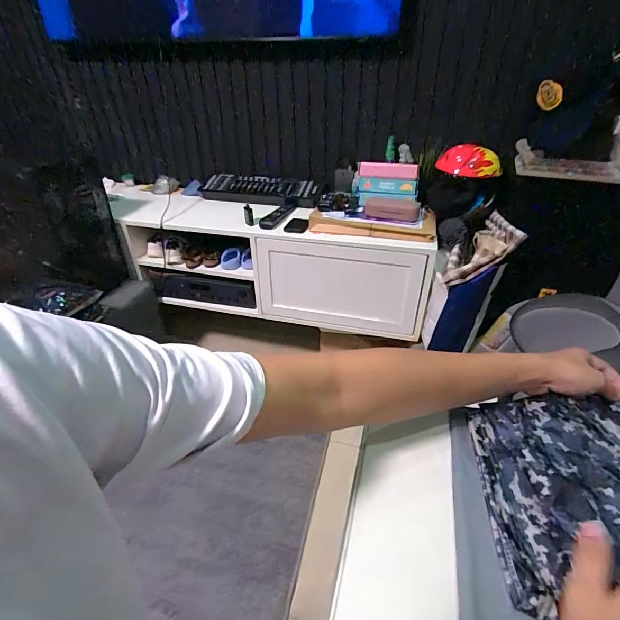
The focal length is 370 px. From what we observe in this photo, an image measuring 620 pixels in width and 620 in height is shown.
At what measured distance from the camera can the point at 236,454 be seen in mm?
1213

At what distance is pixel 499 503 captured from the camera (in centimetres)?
36.1

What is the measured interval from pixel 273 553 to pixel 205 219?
3.357ft

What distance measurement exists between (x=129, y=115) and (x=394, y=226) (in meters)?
1.15

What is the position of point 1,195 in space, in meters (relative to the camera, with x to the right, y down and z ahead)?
(-0.950, -0.352, 1.124)

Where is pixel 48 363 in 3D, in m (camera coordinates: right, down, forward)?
(-0.143, 0.029, 0.199)

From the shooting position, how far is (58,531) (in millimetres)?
215

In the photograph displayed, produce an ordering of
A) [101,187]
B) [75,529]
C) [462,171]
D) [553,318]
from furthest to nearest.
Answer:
[101,187]
[462,171]
[553,318]
[75,529]

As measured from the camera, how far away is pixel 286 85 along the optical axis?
120.7cm

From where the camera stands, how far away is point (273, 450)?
122.1 centimetres

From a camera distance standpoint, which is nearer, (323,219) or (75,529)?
(75,529)

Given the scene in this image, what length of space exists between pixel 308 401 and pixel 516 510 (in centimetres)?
23.3

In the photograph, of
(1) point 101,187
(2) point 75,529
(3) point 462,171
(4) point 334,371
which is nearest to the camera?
(2) point 75,529

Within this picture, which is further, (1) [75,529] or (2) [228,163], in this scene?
(2) [228,163]

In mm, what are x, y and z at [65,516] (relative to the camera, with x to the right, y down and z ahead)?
(-145, 122, 216)

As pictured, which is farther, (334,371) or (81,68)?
(81,68)

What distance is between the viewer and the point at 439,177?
1.13 meters

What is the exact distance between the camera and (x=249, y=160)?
153.7 centimetres

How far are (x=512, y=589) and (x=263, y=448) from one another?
1.00 m

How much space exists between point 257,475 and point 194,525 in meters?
0.22

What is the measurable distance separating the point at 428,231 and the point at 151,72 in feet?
3.60

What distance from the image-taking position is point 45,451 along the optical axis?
19.8 cm

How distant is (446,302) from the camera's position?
108.9cm
